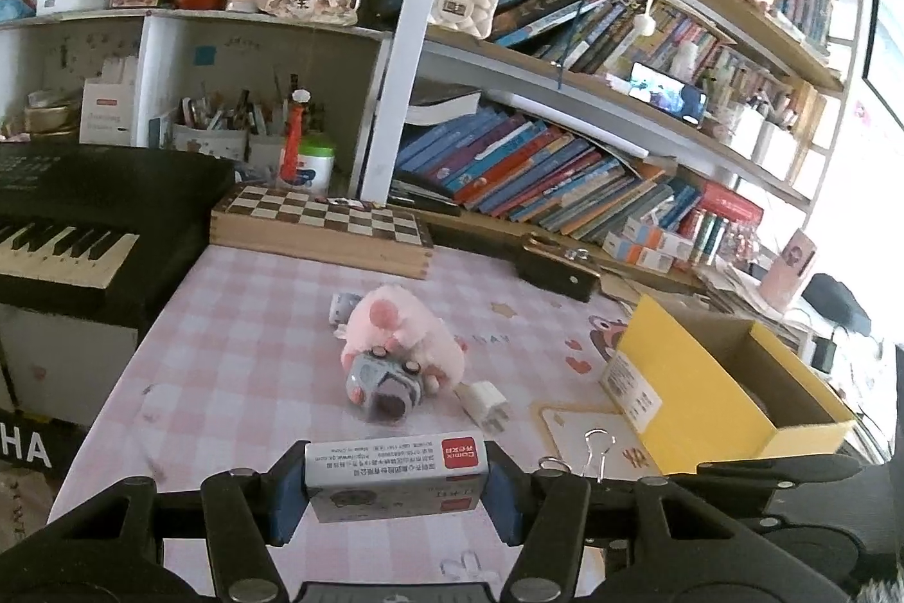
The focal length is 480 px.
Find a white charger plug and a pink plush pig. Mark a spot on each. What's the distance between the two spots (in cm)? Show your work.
White charger plug: at (490, 404), depth ≈ 39.8 cm
Pink plush pig: at (405, 327), depth ≈ 39.3 cm
Difference across the image ≈ 9.7 cm
Depth difference = 39.8 - 39.3 = 0.5 cm
Total distance = √(difference across the image² + depth difference²) = √(9.7² + 0.5²) = 9.7 cm
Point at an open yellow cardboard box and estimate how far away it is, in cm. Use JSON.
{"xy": [714, 386], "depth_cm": 35.5}
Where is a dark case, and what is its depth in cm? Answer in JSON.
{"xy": [556, 272], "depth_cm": 69.9}
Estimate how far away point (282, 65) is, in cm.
83.6
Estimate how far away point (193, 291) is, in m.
0.484
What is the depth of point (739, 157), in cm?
69.0
